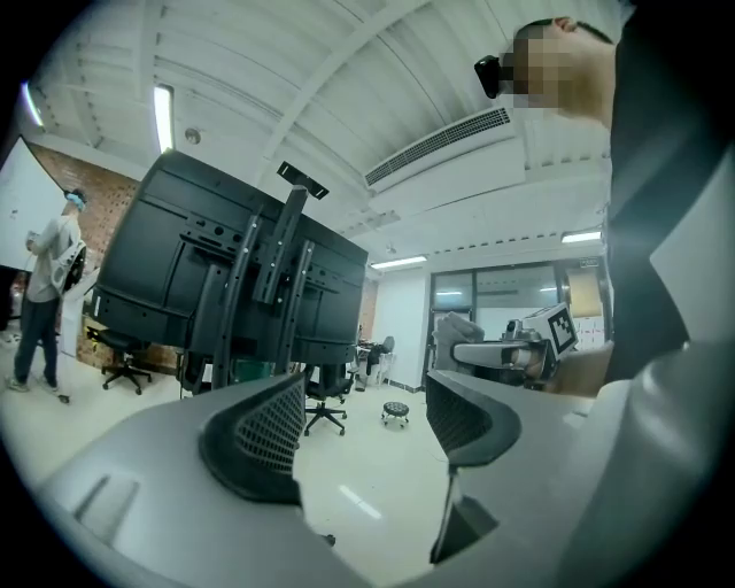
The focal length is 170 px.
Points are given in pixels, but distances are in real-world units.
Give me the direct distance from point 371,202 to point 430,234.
about 153.5 centimetres
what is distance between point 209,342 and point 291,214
about 57.2 centimetres
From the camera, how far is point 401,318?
about 398.6 centimetres
